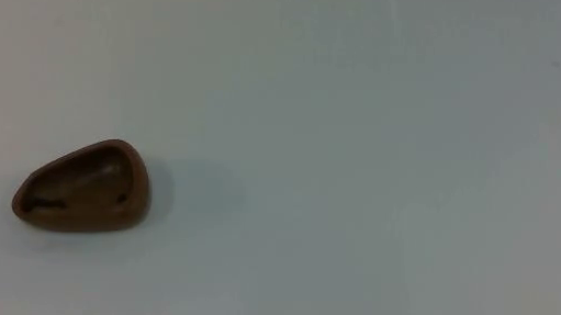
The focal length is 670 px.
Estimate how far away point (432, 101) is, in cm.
56.1
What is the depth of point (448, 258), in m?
0.46
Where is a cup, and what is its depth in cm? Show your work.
Pixel: (81, 189)
Endpoints: (12, 210), (147, 176)
Size in the image = sqrt((147 - 12)^2 + (210 - 176)^2) = 139 px
True size ≈ 9.6 cm
Depth = focal length * true size / size in the image = 670 * 9.6 / 139 = 46.3 cm
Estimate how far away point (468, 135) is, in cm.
53.5
